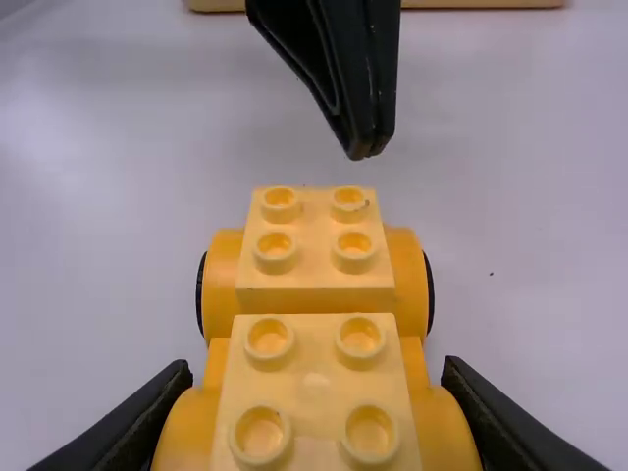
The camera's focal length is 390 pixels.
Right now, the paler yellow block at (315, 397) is 3 centimeters from the gripper tips.
